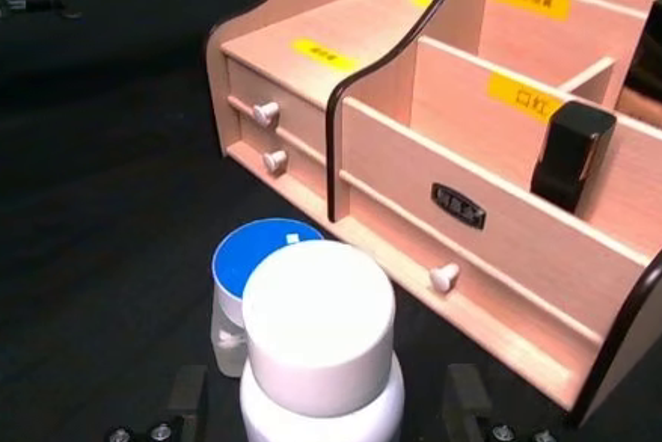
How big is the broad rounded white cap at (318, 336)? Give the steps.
Real size ≈ 4.0 cm
Edge pixels: (318, 242), (318, 417)
Size in pixels = 417 - 242 = 175 px
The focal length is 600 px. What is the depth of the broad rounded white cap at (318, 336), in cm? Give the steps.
Depth = focal length · real size / size in pixels = 600 · 4.0 / 175 = 13.7 cm
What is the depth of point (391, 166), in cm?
29.6
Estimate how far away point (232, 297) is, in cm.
25.1
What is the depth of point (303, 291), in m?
0.136
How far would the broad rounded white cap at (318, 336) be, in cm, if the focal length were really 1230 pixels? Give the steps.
Depth = focal length · real size / size in pixels = 1230 · 4.0 / 175 = 28.1 cm
